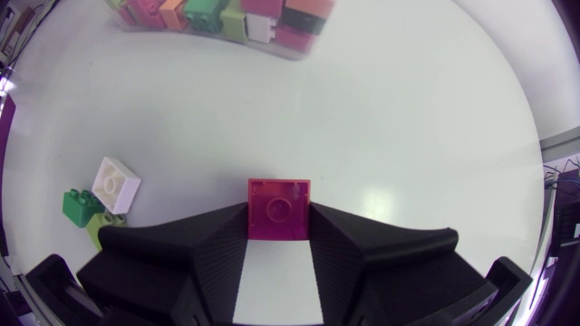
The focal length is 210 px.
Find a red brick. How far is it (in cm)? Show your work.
Location: (278, 201)
Endpoints: (279, 179), (279, 240)
Span in pixels = 240 − 179 = 61 px
Actual span ≈ 3.1 cm
Distance from the camera = focal length × actual span ÷ span in pixels = 210 × 3.1 ÷ 61 = 10.7 cm
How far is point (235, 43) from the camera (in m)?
0.165
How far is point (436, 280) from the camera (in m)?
0.031
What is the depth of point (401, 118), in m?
0.163
